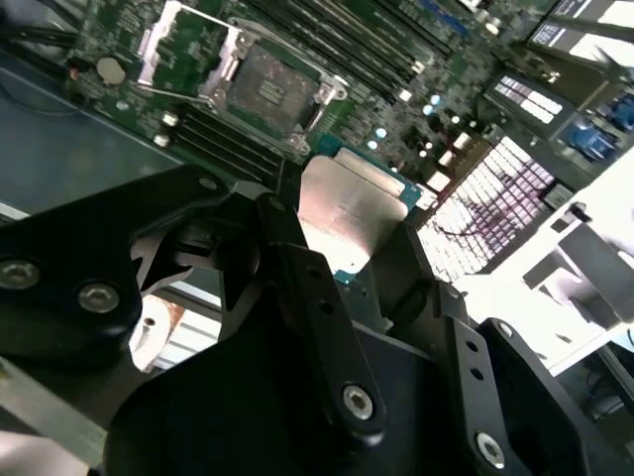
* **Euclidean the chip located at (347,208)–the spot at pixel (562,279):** 40.4 cm
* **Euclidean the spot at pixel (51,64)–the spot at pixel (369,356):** 36.6 cm
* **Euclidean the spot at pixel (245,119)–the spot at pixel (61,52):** 15.5 cm
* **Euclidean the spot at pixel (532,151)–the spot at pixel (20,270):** 28.2 cm
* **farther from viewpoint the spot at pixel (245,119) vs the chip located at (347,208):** The spot at pixel (245,119)
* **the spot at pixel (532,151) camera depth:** 25.9 cm
